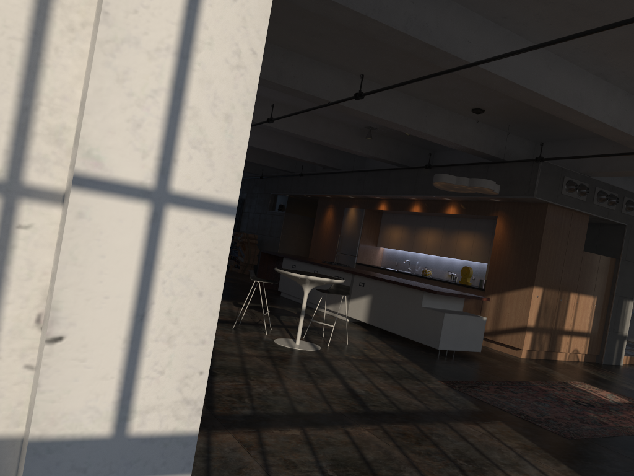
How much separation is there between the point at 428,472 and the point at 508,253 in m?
6.99

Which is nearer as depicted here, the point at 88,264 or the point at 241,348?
the point at 88,264

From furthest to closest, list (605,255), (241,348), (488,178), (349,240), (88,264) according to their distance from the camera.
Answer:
(349,240)
(605,255)
(488,178)
(241,348)
(88,264)

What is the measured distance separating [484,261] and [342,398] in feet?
22.7

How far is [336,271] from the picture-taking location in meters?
10.9

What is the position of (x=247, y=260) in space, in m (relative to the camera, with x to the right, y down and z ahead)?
(-2.94, 0.32, 17.33)

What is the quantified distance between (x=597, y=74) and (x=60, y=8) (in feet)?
22.1

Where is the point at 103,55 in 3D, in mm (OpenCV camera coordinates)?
(-551, -451, 1273)

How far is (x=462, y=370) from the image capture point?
738cm

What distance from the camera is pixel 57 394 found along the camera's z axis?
4.23ft

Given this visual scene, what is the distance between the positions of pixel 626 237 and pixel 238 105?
10.8 meters

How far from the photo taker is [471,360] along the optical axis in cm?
836

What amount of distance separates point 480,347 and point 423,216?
4962 mm

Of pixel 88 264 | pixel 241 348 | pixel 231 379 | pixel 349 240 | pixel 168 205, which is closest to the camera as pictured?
pixel 88 264

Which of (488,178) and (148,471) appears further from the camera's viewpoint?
(488,178)

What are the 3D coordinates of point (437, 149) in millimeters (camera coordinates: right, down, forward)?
(2246, -2321, 12698)

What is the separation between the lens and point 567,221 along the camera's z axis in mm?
9711

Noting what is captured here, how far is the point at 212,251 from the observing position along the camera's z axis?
1.45m

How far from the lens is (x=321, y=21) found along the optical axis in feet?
21.4

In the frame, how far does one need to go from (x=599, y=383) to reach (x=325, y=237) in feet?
29.3

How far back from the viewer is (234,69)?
56.6 inches

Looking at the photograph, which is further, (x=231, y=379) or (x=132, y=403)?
(x=231, y=379)

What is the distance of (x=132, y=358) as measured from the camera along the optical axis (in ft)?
4.50
